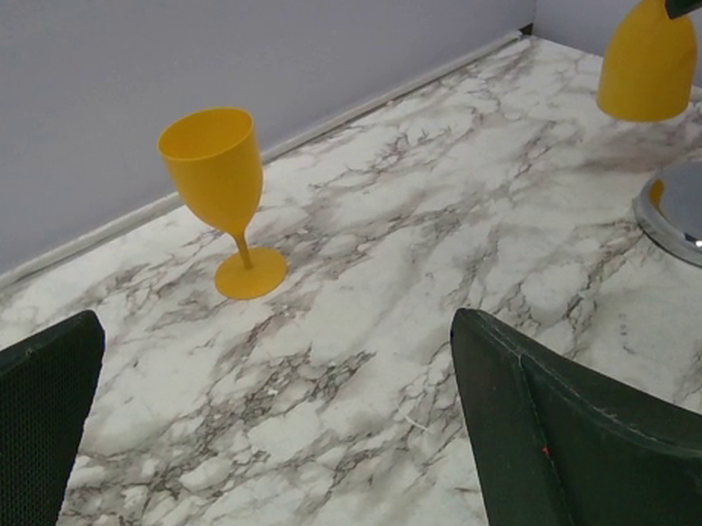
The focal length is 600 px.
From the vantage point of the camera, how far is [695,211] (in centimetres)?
56.3

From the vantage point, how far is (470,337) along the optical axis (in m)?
0.138

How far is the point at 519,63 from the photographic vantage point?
0.860m

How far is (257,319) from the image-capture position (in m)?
0.556

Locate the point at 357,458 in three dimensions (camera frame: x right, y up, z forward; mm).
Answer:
(5, -143, 444)

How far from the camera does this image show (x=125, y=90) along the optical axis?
636mm

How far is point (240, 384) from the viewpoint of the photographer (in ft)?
1.648

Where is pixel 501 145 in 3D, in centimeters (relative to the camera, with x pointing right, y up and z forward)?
(17.6, 13.9, 71.6)

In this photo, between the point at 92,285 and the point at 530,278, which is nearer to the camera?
the point at 530,278

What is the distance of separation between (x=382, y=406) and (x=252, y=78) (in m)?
0.444

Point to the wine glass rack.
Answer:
[698,198]

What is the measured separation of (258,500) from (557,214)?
0.397 m

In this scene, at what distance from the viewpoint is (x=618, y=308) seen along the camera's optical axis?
0.518 meters

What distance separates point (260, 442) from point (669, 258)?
392 mm

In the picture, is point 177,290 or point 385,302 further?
point 177,290

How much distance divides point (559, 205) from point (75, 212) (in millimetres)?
535

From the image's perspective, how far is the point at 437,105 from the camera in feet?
2.635

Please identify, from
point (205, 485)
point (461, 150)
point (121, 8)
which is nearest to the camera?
point (205, 485)
